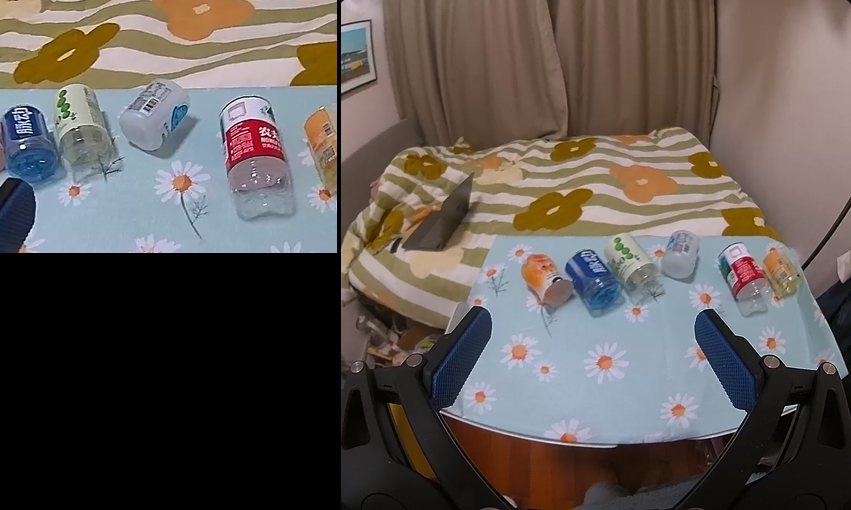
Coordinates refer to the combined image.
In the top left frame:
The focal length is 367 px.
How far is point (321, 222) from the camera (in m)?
0.349
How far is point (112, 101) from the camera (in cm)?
52.8
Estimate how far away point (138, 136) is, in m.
0.435
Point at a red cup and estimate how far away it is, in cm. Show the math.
Position in the image: (254, 151)
Edge pixels: (225, 161), (285, 153)
Span in the image = sqrt((285 - 225)^2 + (161 - 153)^2) = 61 px
Physical span: about 6.2 cm
Distance = focal length * physical span / span in the image = 367 * 6.2 / 61 = 37.3 cm
